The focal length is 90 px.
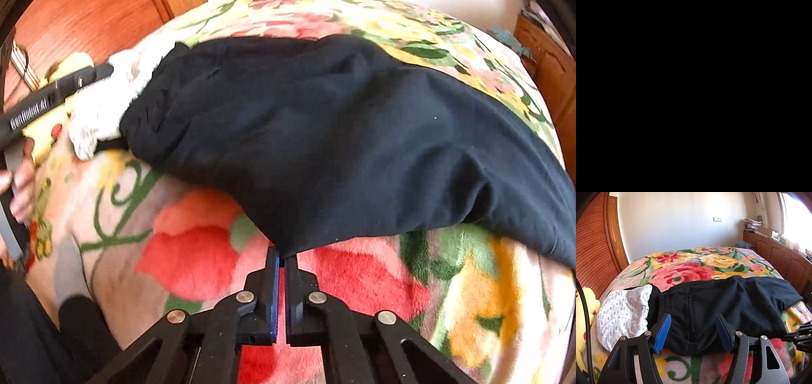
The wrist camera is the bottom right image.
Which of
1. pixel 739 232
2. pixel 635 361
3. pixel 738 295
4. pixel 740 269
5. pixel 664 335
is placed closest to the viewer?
pixel 664 335

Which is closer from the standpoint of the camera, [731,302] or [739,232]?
[731,302]

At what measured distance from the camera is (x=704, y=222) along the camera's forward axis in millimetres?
1278

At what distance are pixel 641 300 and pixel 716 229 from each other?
172.9cm

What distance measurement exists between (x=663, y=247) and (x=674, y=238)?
266 mm

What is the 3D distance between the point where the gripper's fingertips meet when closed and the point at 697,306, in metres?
0.142

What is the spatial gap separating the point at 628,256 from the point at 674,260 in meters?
1.578

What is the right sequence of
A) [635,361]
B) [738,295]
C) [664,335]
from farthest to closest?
[738,295]
[635,361]
[664,335]

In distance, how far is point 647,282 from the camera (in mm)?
453

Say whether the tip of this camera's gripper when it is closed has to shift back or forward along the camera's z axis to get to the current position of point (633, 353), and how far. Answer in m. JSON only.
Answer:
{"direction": "back", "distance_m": 0.072}

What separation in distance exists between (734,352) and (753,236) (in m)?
1.788

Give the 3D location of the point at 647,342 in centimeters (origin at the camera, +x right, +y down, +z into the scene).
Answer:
(-3.9, 4.2, 6.3)

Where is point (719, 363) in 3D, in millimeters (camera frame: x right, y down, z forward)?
(62, 170, 171)

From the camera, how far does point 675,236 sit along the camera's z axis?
1.426m

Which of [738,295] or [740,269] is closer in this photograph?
[738,295]

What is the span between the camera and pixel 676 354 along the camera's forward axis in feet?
0.653

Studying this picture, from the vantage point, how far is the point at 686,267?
547mm

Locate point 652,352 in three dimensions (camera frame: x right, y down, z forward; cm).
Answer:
(-3.5, 4.9, 6.0)

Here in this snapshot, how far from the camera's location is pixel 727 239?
1.481m

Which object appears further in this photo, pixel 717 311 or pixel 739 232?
pixel 739 232

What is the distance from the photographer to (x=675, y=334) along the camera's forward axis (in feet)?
0.672

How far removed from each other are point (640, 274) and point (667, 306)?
0.405 meters

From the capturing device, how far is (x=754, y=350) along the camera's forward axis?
0.200 feet

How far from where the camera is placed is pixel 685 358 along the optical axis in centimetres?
19.0

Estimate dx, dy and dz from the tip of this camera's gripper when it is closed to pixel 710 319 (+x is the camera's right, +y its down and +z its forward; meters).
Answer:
(0.045, 0.034, 0.105)

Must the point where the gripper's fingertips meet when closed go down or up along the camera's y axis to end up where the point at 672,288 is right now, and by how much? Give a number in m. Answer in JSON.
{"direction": "up", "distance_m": 0.053}

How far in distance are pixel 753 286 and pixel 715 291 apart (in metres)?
0.169
